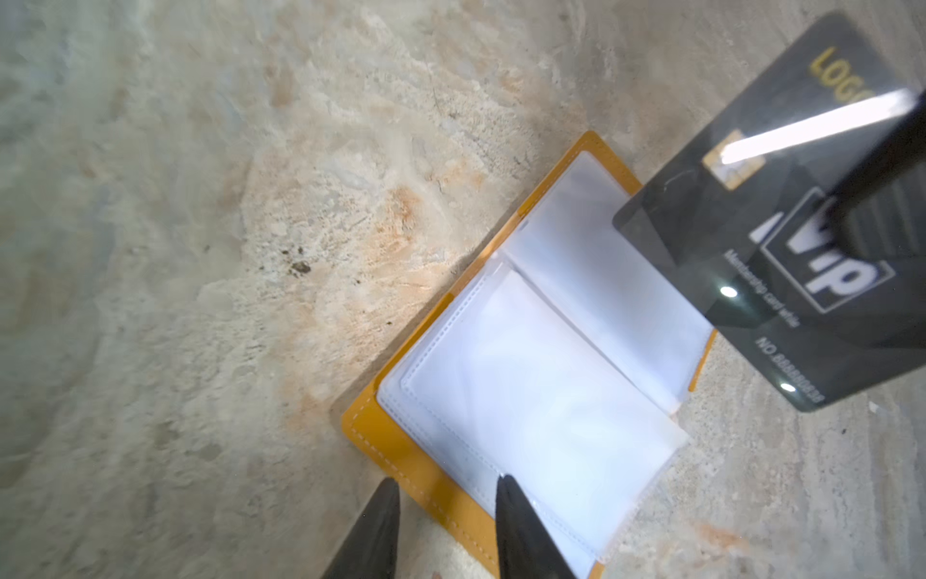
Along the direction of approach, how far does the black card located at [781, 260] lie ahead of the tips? about 2.1 cm
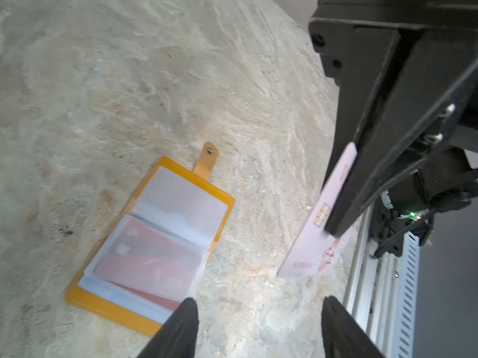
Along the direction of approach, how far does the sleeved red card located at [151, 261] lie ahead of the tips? about 11.5 cm
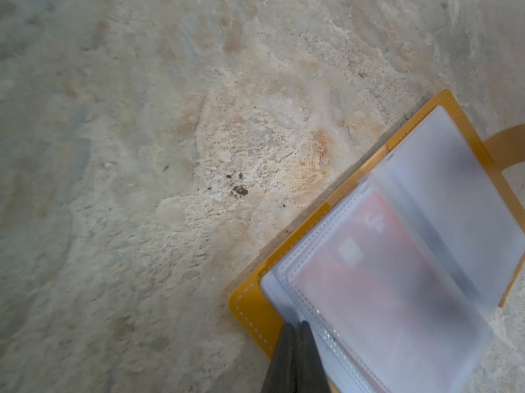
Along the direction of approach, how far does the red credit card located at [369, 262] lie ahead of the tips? about 2.1 cm
